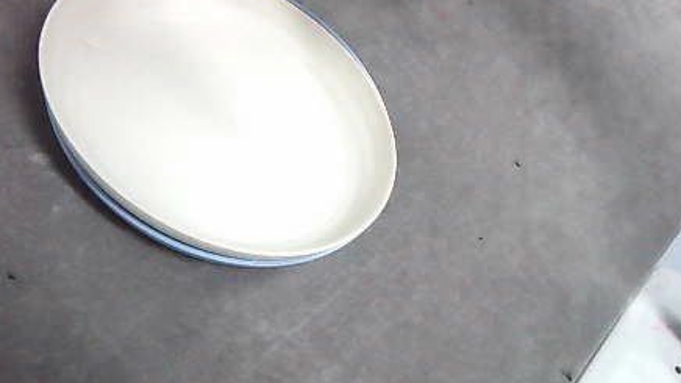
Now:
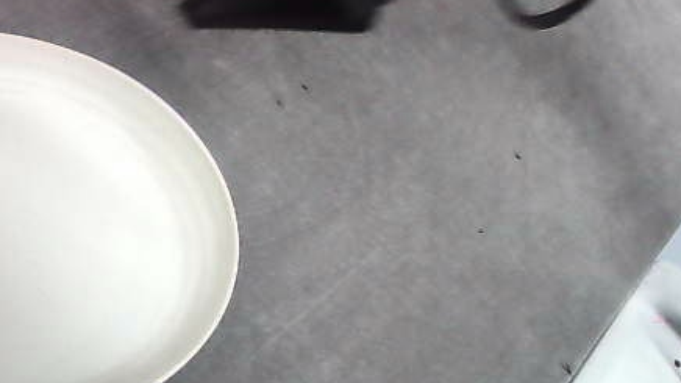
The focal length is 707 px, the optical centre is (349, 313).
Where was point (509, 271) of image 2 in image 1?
[510, 278]
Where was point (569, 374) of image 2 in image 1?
[570, 381]
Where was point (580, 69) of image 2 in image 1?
[579, 77]
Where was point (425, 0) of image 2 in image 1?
[425, 10]
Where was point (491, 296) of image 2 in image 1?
[491, 303]
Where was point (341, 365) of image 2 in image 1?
[342, 373]
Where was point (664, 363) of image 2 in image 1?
[665, 369]
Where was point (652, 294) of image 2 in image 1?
[652, 301]
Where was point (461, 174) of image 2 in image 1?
[461, 182]
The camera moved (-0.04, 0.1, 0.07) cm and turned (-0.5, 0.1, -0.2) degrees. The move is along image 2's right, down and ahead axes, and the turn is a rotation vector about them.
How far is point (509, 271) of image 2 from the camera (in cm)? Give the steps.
Same point in image 1: (510, 278)
Lens distortion: small
With the camera's turn undone = (510, 278) rotated by (0.5, -0.1, 0.2) degrees = (509, 272)
Parallax in y = 272 - 271 = 1 px, too small to triangulate
Depth ≈ 47.3 cm
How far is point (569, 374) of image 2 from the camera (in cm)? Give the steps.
Same point in image 1: (570, 381)
Lens distortion: small
With the camera's turn undone = (570, 381) rotated by (0.5, -0.1, 0.2) degrees = (568, 376)
Parallax in y = 376 - 374 = 2 px, too small to triangulate
Depth ≈ 45.8 cm
